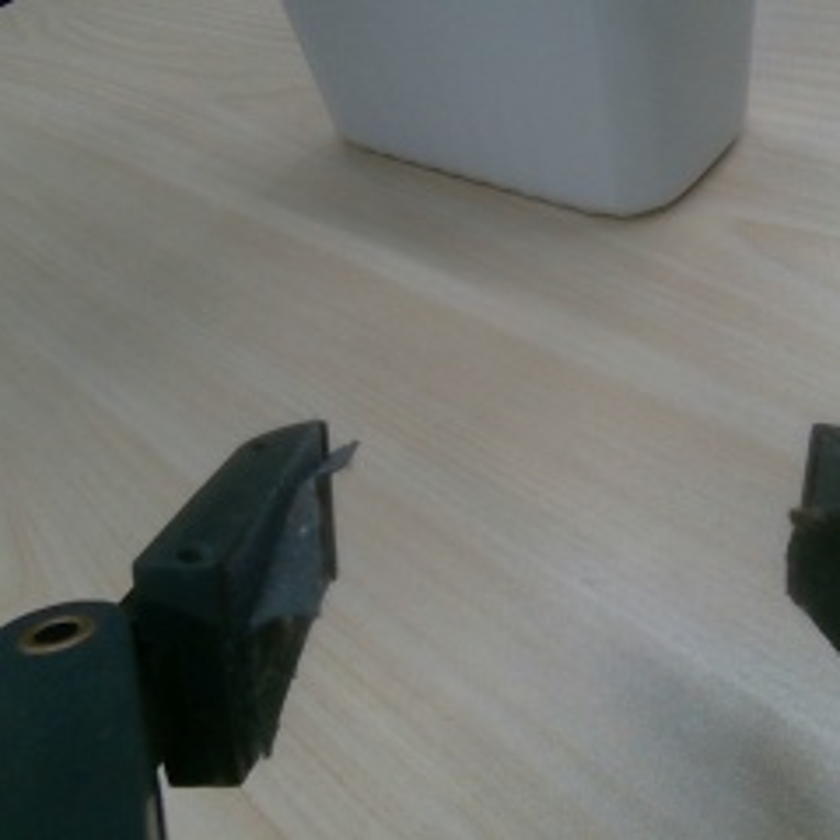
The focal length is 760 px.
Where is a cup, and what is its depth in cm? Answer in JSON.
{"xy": [537, 89], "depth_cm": 20.5}
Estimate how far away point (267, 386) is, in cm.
20.9
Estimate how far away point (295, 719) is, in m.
0.147
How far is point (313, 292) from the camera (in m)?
0.231
